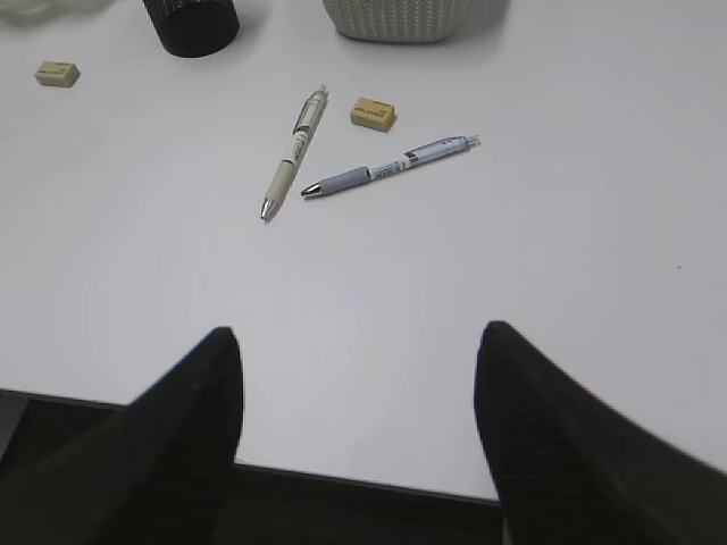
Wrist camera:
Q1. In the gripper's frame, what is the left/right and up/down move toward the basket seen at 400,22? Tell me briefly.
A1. Move 43 millimeters to the right and 53 millimeters up.

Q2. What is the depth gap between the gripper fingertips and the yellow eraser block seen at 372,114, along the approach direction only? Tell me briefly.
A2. Looks like 354 millimeters.

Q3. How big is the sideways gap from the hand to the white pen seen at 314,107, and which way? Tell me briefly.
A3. 31 millimeters to the left, approximately.

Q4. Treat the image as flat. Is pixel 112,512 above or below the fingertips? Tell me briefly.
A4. In the image, pixel 112,512 is below the fingertips.

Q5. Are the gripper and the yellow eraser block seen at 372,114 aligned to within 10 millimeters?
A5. No

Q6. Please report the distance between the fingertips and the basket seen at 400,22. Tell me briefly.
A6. About 426 millimeters.

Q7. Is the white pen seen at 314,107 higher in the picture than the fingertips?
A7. Yes.

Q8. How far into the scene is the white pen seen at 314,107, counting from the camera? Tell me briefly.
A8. About 465 millimeters from the camera.

